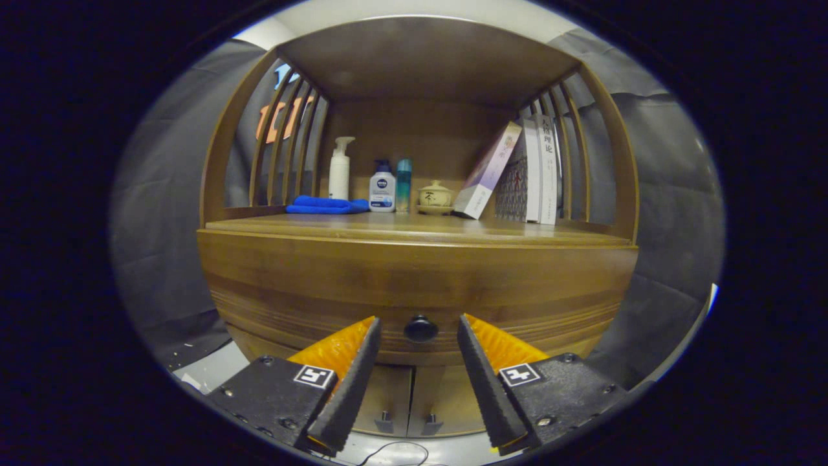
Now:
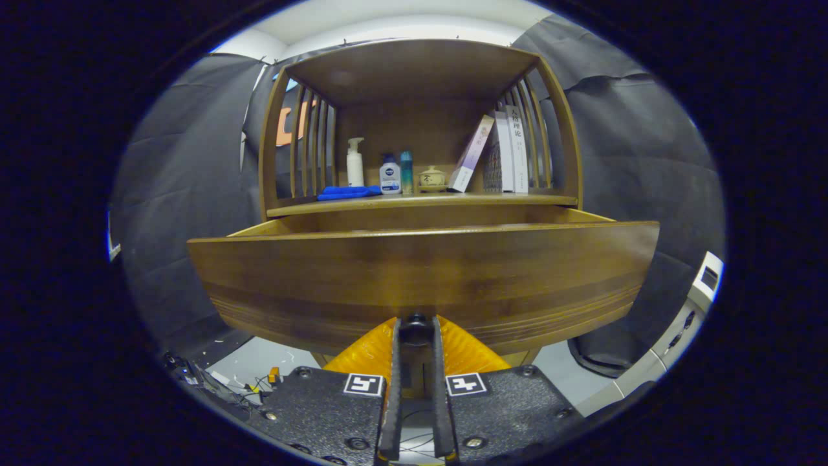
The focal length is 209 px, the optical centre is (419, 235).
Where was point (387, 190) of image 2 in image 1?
[376, 207]
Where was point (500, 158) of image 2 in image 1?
[526, 178]
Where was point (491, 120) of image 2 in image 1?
[519, 129]
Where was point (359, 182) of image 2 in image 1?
[343, 193]
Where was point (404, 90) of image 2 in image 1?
[413, 84]
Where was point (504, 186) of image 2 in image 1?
[529, 215]
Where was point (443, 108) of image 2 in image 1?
[456, 111]
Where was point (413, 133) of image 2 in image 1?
[416, 138]
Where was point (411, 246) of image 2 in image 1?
moved
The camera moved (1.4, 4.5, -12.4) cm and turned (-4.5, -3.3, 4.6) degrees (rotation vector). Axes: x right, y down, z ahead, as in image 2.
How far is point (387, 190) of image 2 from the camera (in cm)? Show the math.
In image 1: (376, 207)
Lens distortion: too large to triangulate
Estimated depth ≈ 59.0 cm
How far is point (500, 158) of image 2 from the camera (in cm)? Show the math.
In image 1: (526, 178)
Lens distortion: too large to triangulate
Estimated depth ≈ 43.9 cm
